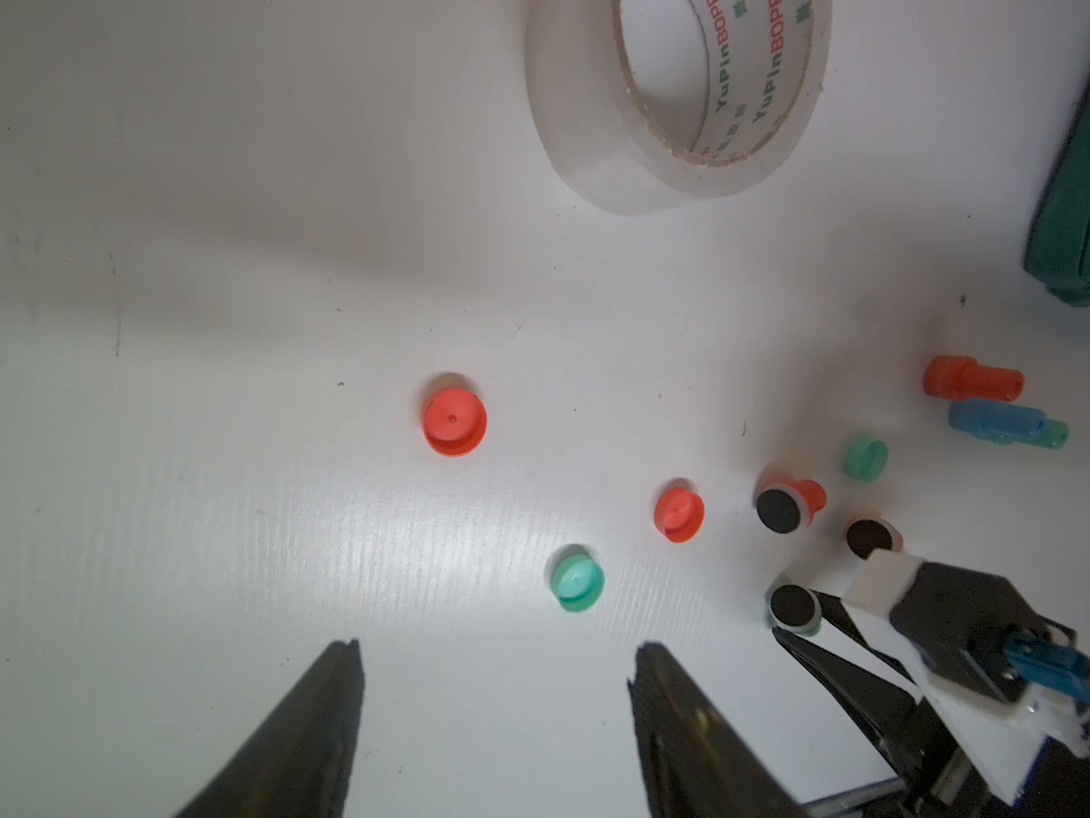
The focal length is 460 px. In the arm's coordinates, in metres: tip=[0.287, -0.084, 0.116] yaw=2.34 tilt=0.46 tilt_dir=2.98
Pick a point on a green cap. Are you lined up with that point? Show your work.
Green cap: pixel (579, 577)
Where the gripper would land: (406, 489)
Offset right in the picture ≈ 0.082 m
Offset up in the picture ≈ -0.055 m
Picture right, in the arm's axes = (cos(yaw), sin(yaw)) = (cos(2.34), sin(2.34)) = (-0.696, 0.718)
Picture up, in the arm's axes = (-sin(yaw), cos(yaw)) = (-0.718, -0.696)
Move = offset right × picture right + offset up × picture up = 0.082 × (-0.696, 0.718) + (-0.055) × (-0.718, -0.696) = (-0.018, 0.097) m
New position = tip + move = (0.287, -0.084) + (-0.018, 0.097) = (0.269, 0.013) m
Length of the move = √((-0.018)² + 0.097²) = 0.099 m
Lined up (within 0.02 m)? 0.099 ≥ 0.02, so no
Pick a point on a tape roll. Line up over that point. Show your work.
Tape roll: pixel (633, 172)
Where the gripper would land: (406, 489)
Offset right in the picture ≈ 0.074 m
Offset up in the picture ≈ 0.111 m
Picture right, in the arm's axes = (cos(yaw), sin(yaw)) = (cos(2.34), sin(2.34)) = (-0.696, 0.718)
Picture up, in the arm's axes = (-sin(yaw), cos(yaw)) = (-0.718, -0.696)
Move = offset right × picture right + offset up × picture up = 0.074 × (-0.696, 0.718) + 0.111 × (-0.718, -0.696) = (-0.131, -0.024) m
New position = tip + move = (0.287, -0.084) + (-0.131, -0.024) = (0.156, -0.108) m
Length of the move = √((-0.131)² + (-0.024)²) = 0.133 m
Lined up to begin with (within 0.02 m)? 0.133 ≥ 0.02, so no
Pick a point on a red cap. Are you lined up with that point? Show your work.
Red cap: pixel (452, 413)
Where the gripper would land: (406, 489)
Offset right in the picture ≈ 0.019 m
Offset up in the picture ≈ 0.029 m
Picture right, in the arm's axes = (cos(yaw), sin(yaw)) = (cos(2.34), sin(2.34)) = (-0.696, 0.718)
Picture up, in the arm's axes = (-sin(yaw), cos(yaw)) = (-0.718, -0.696)
Move = offset right × picture right + offset up × picture up = 0.019 × (-0.696, 0.718) + 0.029 × (-0.718, -0.696) = (-0.034, -0.007) m
New position = tip + move = (0.287, -0.084) + (-0.034, -0.007) = (0.253, -0.091) m
Length of the move = √((-0.034)² + (-0.007)²) = 0.035 m
Lined up (within 0.02 m)? 0.035 ≥ 0.02, so no
